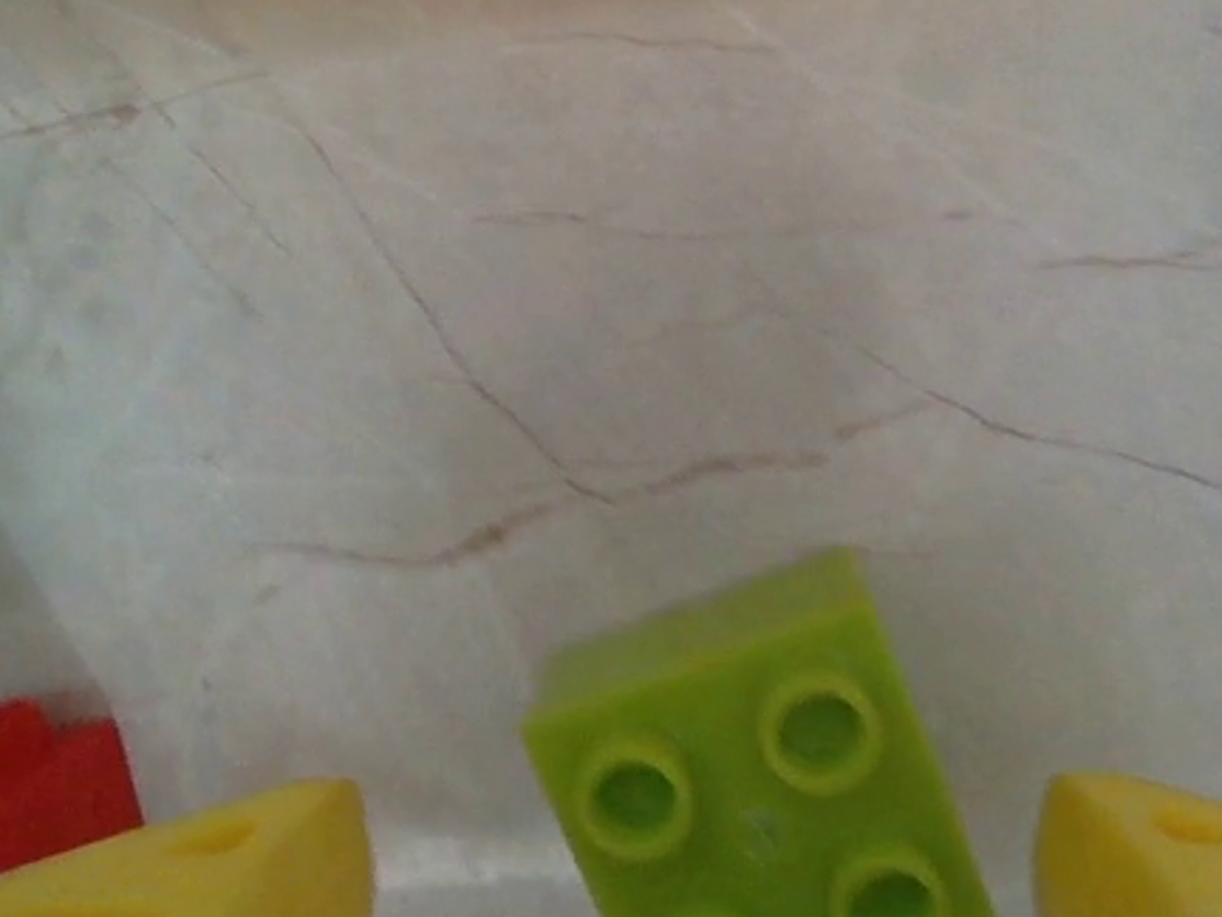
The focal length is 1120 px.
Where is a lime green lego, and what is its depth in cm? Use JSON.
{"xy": [759, 825], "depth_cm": 8.8}
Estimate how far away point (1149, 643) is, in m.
0.11
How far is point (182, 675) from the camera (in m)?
0.11
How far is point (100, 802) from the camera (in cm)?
10.9
